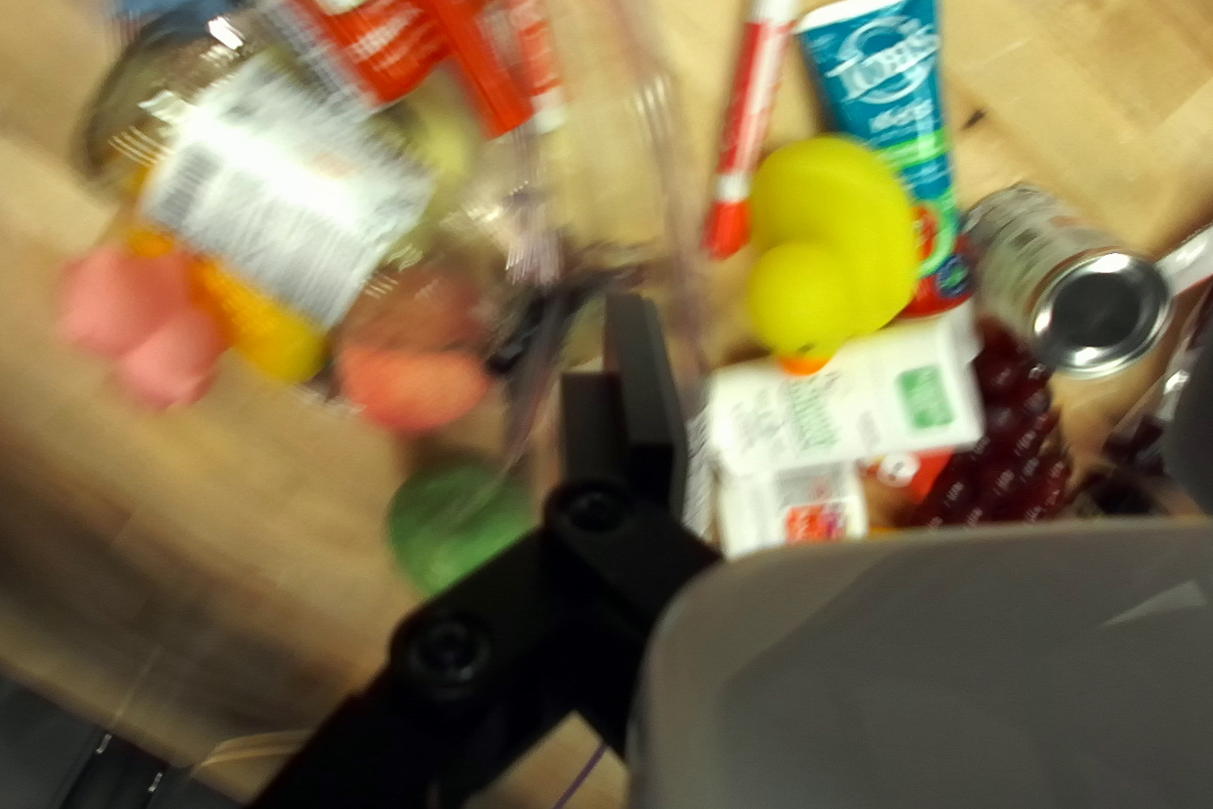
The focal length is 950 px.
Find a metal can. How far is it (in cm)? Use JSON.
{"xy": [1067, 286], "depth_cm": 36.0}
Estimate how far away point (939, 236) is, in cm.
40.5
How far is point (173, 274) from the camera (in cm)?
38.0
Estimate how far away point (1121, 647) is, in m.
0.068
